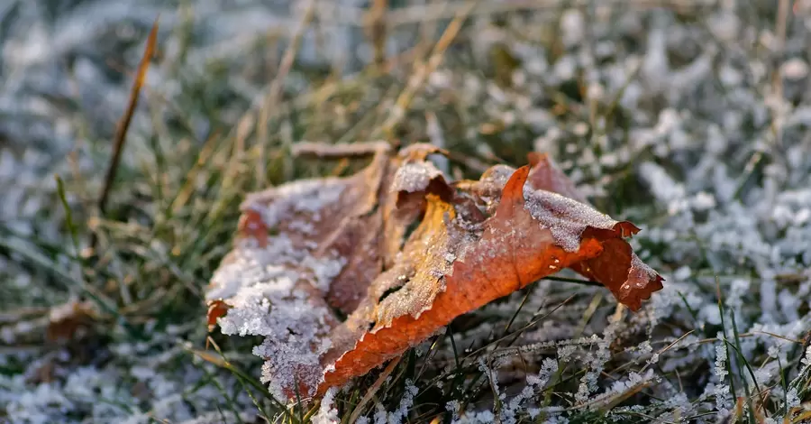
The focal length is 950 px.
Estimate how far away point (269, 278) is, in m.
0.166
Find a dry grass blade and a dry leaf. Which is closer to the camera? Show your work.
Dry grass blade: pixel (127, 117), depth ≈ 19.5 cm
Dry leaf: pixel (390, 281), depth ≈ 15.5 cm
Depths: 15.5 < 19.5
Answer: dry leaf
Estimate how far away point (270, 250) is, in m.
0.173
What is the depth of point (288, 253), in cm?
17.3
